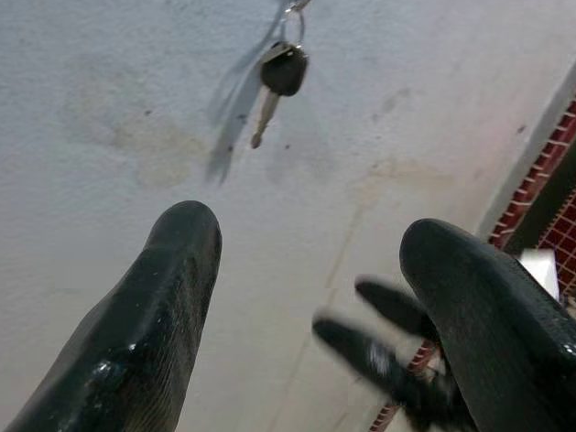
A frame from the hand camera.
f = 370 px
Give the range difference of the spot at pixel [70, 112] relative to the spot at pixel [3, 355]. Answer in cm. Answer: about -5.6 centimetres
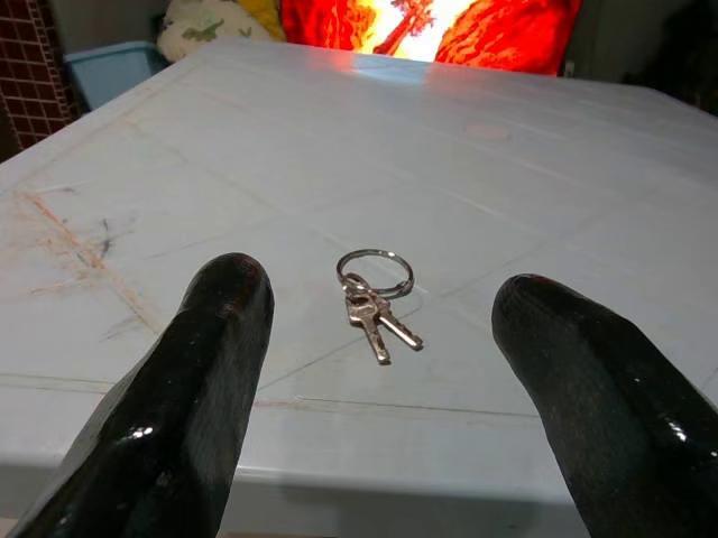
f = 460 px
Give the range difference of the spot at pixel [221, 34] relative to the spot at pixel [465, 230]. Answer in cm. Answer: about 95.4 centimetres
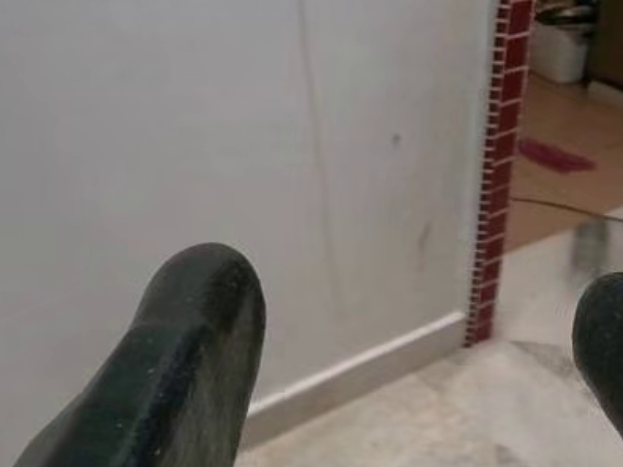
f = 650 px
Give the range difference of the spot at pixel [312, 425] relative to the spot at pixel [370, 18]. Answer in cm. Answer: about 26.0 centimetres
